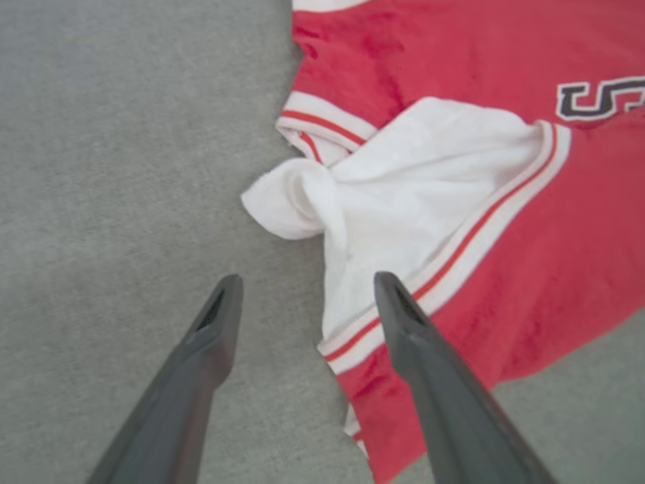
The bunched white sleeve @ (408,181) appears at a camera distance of 7 inches.
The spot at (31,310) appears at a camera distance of 7 inches.
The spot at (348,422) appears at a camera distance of 6 inches.
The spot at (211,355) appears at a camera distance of 3 inches.
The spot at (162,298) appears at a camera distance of 7 inches.
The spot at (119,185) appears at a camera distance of 7 inches.
